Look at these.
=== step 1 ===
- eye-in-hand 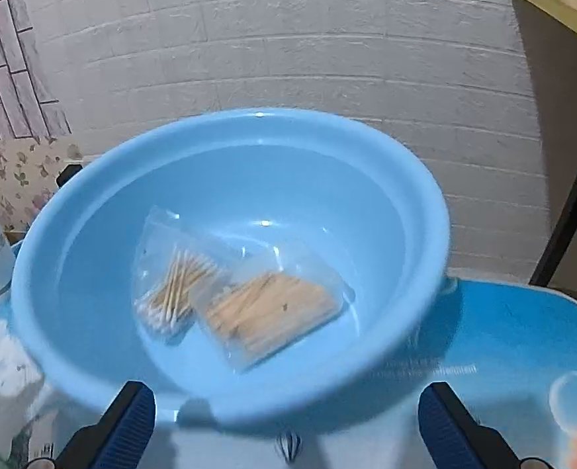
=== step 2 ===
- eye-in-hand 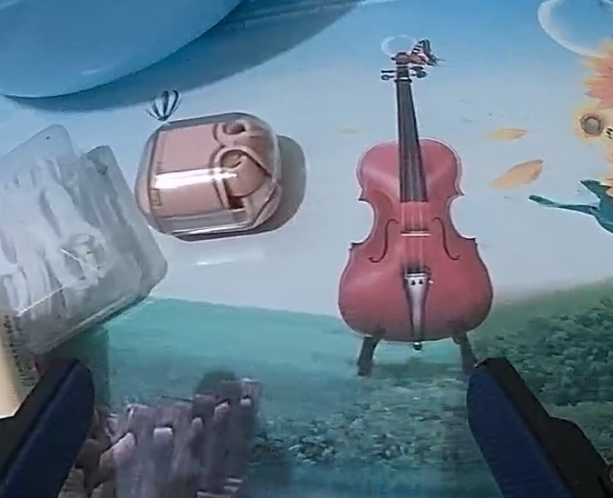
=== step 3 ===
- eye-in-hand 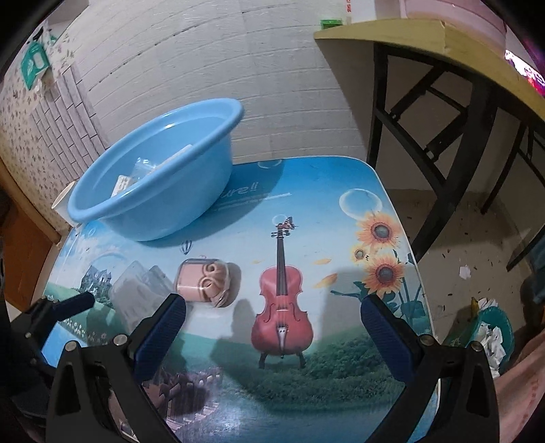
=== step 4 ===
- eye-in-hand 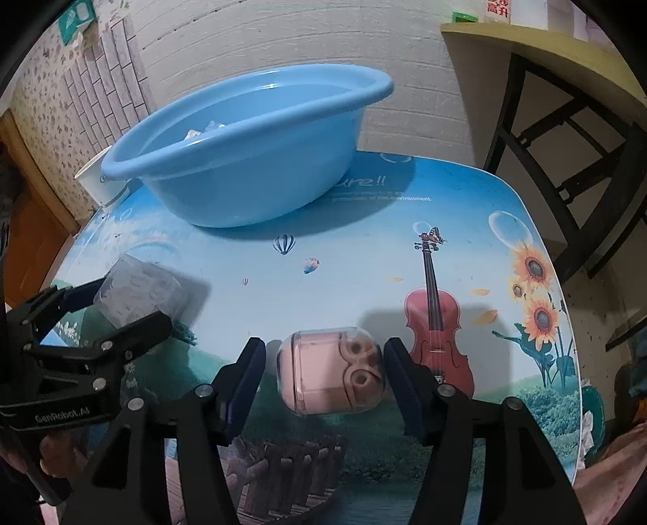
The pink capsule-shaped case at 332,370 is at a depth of 9.9cm.
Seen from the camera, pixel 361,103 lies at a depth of 10.6cm.
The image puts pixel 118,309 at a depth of 13.0cm.
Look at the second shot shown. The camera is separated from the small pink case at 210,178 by 16.8cm.
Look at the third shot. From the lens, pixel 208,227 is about 22.8cm away.
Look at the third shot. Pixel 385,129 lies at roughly 63.7cm from the camera.
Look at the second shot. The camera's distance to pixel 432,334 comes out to 15.7cm.
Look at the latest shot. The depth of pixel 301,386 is 9.6cm.
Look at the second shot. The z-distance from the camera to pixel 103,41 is 20.3cm.
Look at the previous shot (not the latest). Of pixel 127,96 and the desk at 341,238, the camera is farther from pixel 127,96.
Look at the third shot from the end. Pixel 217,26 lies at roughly 25.7cm from the camera.
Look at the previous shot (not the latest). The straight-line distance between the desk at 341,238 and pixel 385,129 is 69.7cm.
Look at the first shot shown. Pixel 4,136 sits 92.9cm from the camera.
